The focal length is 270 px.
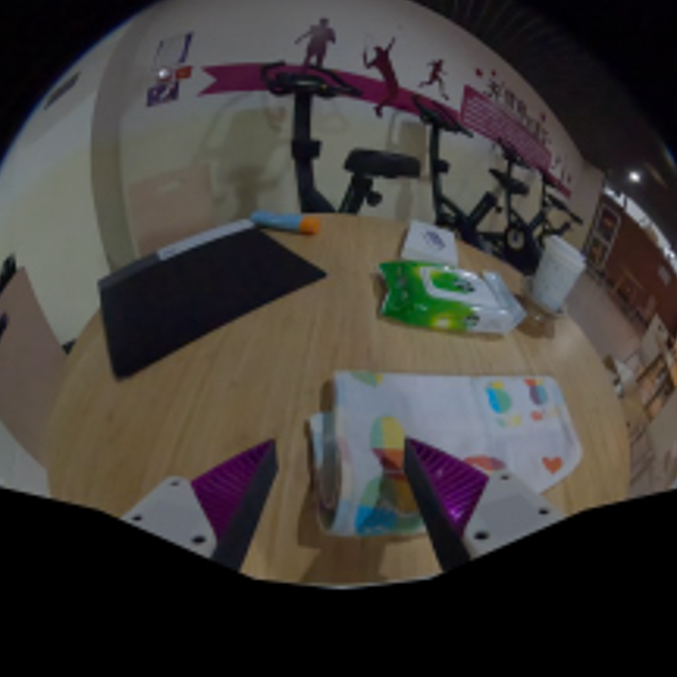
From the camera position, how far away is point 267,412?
23.3 centimetres

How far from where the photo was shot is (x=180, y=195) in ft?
2.897

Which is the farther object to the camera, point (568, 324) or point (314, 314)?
point (568, 324)

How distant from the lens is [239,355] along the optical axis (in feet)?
0.899

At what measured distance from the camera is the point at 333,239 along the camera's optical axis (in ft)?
1.661

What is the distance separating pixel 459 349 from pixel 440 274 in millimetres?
118

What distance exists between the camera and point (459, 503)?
0.258ft

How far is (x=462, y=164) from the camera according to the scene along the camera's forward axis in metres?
2.112

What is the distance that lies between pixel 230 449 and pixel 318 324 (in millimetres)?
176

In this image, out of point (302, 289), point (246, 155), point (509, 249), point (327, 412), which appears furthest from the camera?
point (509, 249)

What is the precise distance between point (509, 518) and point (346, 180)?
2203 millimetres

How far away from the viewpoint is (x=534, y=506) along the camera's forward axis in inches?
2.43

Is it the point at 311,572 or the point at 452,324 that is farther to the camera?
the point at 452,324

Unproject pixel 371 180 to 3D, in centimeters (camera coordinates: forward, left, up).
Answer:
(92.8, -12.5, 61.0)

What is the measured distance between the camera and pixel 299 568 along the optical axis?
0.139 meters

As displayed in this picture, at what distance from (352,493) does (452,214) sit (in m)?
2.075

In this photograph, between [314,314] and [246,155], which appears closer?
[314,314]

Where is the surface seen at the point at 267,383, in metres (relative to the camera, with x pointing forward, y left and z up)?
(0.254, 0.067, -0.043)

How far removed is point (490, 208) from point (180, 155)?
2.035 meters

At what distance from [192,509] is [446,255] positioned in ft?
1.702

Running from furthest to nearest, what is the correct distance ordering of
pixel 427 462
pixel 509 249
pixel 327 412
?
1. pixel 509 249
2. pixel 327 412
3. pixel 427 462

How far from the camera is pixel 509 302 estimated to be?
0.347 meters

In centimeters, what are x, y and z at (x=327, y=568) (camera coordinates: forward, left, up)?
(14.1, 0.8, -16.3)
